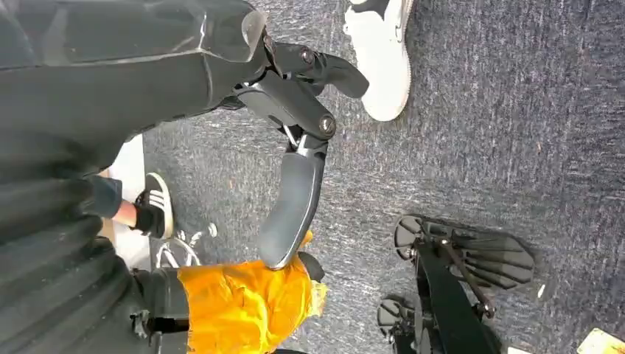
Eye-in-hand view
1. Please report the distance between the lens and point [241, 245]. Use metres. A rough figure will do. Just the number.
0.91
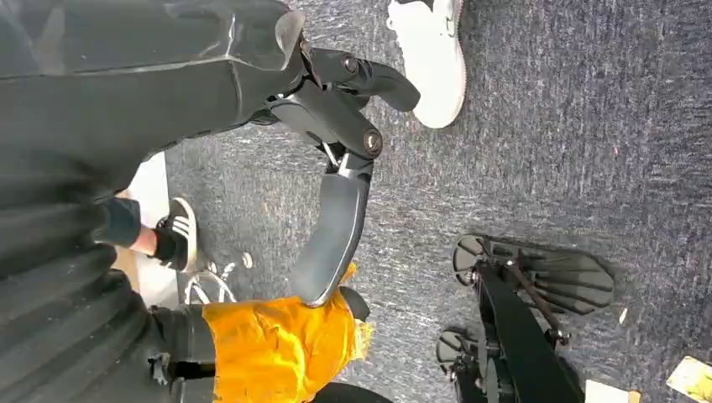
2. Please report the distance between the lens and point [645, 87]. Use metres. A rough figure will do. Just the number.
0.43
